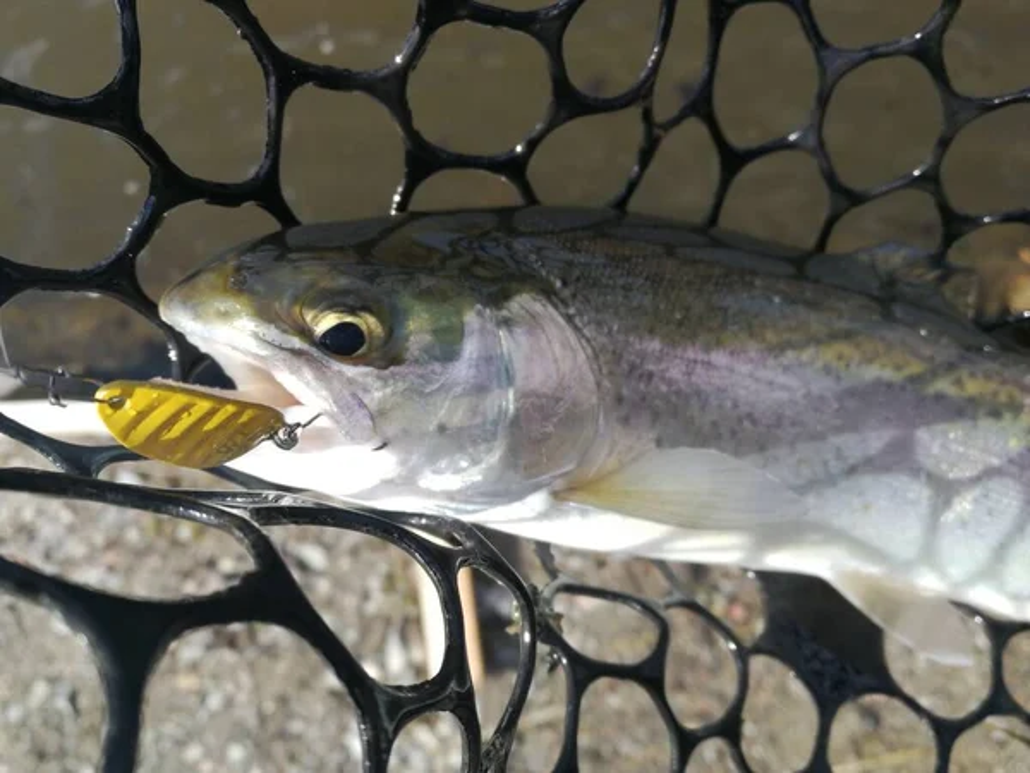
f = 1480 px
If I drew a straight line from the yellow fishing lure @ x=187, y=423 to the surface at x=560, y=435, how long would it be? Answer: 3.2 inches.
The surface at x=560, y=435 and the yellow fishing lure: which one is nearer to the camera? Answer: The yellow fishing lure.
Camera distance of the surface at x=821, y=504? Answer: 13.1 inches.
